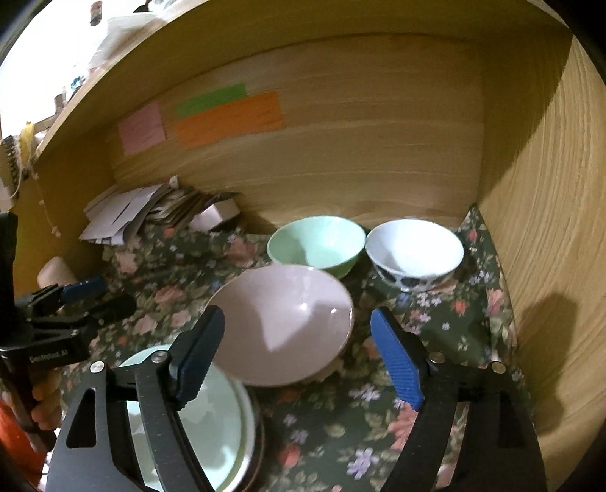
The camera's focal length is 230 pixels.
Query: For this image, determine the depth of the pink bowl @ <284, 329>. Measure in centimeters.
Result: It's roughly 25.2 centimeters from the lens.
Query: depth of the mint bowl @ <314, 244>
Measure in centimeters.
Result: Estimated at 38.5 centimeters.
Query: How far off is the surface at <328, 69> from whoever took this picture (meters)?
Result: I'd say 0.254 meters.
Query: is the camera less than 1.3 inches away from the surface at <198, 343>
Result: no
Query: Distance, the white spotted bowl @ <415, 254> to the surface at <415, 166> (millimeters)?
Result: My estimate is 134 millimeters.
